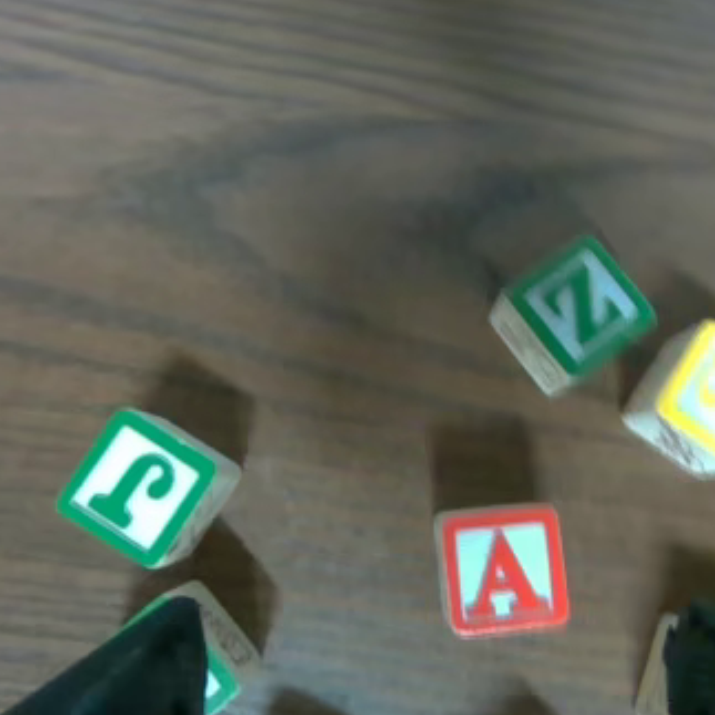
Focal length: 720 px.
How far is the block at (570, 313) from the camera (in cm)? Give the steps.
Real span ≈ 3.0 cm
Edge pixels: (538, 268), (604, 362)
Span in pixels = √((604 - 538)² + (362 - 268)²) = 115 px
Depth = focal length × real span / span in pixels = 720 × 3.0 / 115 = 18.8 cm
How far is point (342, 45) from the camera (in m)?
0.231
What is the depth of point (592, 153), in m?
0.230
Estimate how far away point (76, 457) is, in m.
0.207
